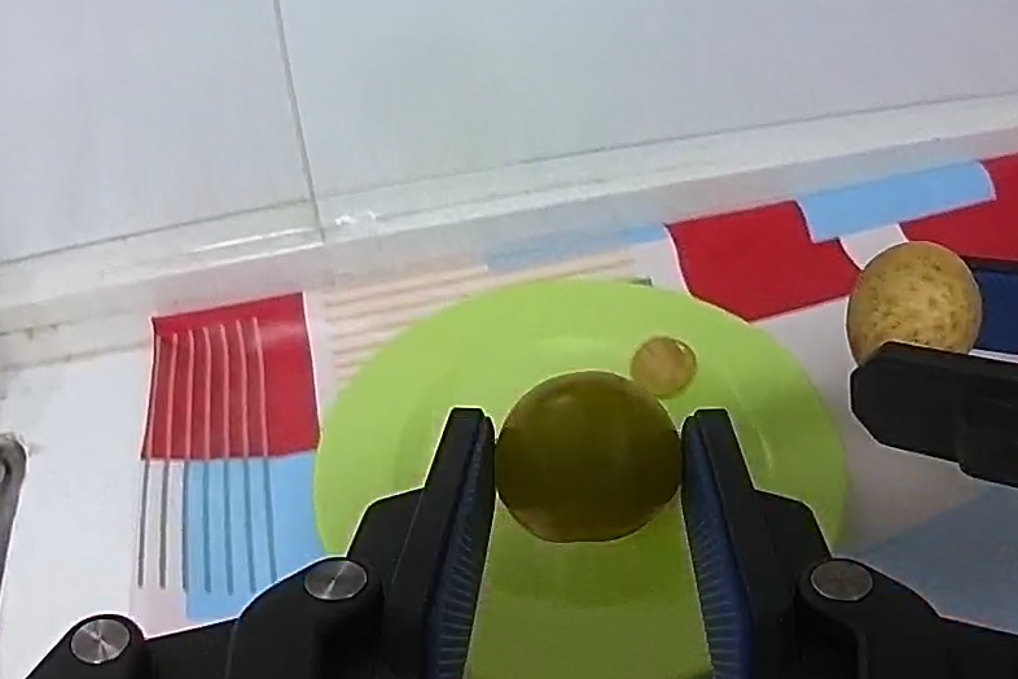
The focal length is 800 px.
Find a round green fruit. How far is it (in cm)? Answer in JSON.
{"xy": [588, 452], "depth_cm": 11.5}
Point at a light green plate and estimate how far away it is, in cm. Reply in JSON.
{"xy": [389, 452], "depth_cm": 31.8}
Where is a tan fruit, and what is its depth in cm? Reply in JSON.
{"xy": [915, 298], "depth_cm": 12.7}
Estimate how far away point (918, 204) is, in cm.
48.1
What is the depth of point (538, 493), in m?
0.115
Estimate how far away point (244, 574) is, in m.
0.275
